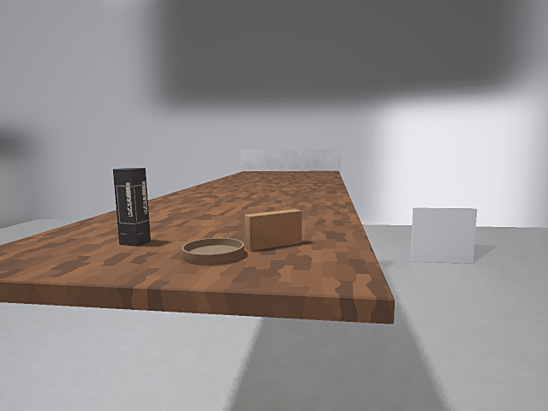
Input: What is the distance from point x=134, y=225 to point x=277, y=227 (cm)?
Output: 23.4
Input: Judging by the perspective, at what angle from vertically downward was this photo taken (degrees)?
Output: 81
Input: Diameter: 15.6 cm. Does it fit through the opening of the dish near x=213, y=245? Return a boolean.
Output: false
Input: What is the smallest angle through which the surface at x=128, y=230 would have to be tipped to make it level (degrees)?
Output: 90
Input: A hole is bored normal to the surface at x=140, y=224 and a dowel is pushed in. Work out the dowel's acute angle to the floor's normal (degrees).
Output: 90
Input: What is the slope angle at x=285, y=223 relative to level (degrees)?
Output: 90
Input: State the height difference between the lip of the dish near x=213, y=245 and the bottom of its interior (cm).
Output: 1.2
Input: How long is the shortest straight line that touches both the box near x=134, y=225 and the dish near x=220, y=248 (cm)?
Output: 10.0
